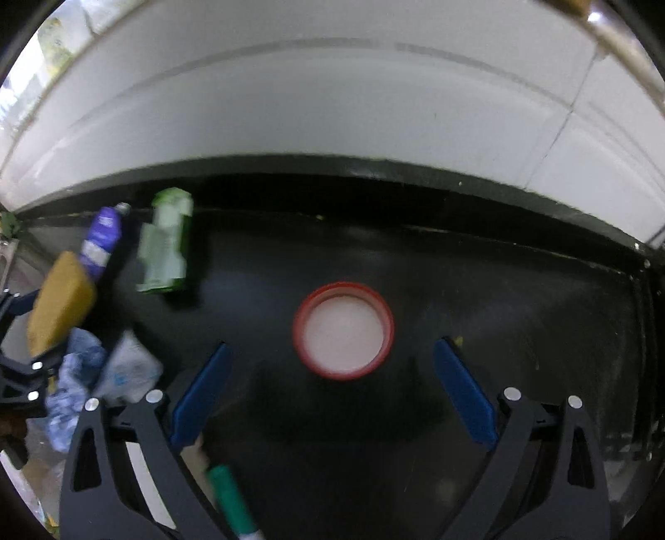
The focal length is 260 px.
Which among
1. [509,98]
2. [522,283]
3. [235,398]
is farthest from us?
[522,283]

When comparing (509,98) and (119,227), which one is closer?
(509,98)

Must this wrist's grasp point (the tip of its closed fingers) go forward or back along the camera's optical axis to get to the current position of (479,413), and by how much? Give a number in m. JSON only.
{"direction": "back", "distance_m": 0.065}

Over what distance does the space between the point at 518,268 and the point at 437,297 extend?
0.251 ft

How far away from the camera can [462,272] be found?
15.5cm

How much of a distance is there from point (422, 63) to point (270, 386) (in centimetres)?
18.5

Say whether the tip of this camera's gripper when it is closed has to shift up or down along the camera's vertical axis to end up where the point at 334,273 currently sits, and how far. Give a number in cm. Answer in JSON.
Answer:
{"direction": "up", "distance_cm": 3.6}

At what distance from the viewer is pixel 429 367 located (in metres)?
0.131

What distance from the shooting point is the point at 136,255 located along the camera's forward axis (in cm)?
17.3

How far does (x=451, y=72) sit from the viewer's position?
0.083 metres

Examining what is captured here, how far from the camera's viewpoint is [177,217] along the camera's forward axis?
0.152m

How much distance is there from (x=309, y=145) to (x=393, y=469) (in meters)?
0.196

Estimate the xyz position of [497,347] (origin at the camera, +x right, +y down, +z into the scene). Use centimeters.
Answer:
(10.4, 4.7, 13.3)

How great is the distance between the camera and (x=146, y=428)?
1.86 inches

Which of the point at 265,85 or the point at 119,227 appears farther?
the point at 119,227

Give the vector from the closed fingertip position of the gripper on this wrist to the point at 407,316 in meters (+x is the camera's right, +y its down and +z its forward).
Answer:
(0.042, -0.011, 0.016)

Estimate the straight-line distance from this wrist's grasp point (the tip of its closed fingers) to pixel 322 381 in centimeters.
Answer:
2.4

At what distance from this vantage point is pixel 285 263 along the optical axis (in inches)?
6.41

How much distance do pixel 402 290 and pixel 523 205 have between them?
103 mm

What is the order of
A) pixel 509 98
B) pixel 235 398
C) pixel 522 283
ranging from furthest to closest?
1. pixel 522 283
2. pixel 235 398
3. pixel 509 98

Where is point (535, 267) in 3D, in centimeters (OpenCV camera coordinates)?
(15.8, -0.4, 15.4)

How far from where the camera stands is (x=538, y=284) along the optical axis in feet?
0.486

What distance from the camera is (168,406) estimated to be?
62mm

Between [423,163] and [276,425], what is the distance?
0.580 feet

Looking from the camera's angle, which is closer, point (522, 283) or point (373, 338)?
point (373, 338)

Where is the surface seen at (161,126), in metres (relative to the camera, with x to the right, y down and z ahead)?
(-0.122, -0.104, 0.126)

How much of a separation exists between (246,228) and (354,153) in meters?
0.093
